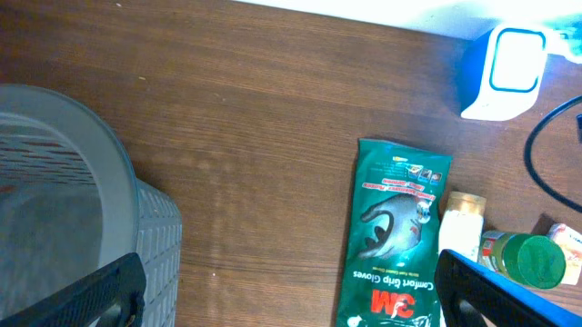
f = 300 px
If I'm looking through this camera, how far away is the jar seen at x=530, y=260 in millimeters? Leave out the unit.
366
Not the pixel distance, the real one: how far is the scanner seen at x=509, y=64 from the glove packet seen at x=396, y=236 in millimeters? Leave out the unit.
293
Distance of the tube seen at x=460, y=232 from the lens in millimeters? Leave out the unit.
412
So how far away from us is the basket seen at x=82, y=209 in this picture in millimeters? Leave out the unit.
398
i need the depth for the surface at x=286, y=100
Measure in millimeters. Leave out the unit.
462
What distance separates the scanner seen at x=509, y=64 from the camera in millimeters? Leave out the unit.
416
